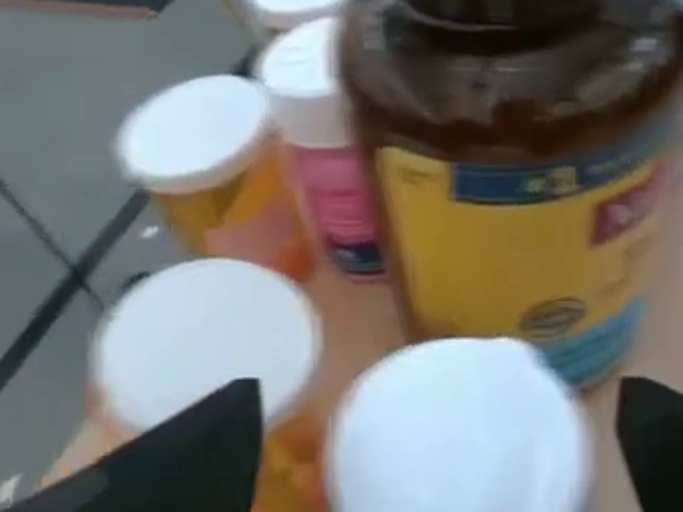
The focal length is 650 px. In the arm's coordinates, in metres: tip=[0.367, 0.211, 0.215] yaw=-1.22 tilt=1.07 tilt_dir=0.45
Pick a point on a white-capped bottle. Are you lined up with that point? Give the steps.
White-capped bottle: at (454, 462)
Spot straight below the gripper: (445, 410)
Gap right in the picture ≈ 0.001 m
Gap up in the picture ≈ -0.014 m
Picture right, in the arm's axes = (cos(yaw), sin(yaw)) = (cos(-1.22), sin(-1.22)) = (0.344, -0.939)
Picture up, in the arm's axes = (-sin(yaw), cos(yaw)) = (0.939, 0.344)
Move = gap right × picture right + gap up × picture up = 0.001 × (0.344, -0.939) + (-0.014) × (0.939, 0.344) = (-0.013, -0.006) m
New position = tip + move = (0.367, 0.211) + (-0.013, -0.006) = (0.354, 0.205) m
Distance to move = √((-0.013)² + (-0.006)²) = 0.014 m
Lined up (within 0.02 m)? 0.014 < 0.02, so yes
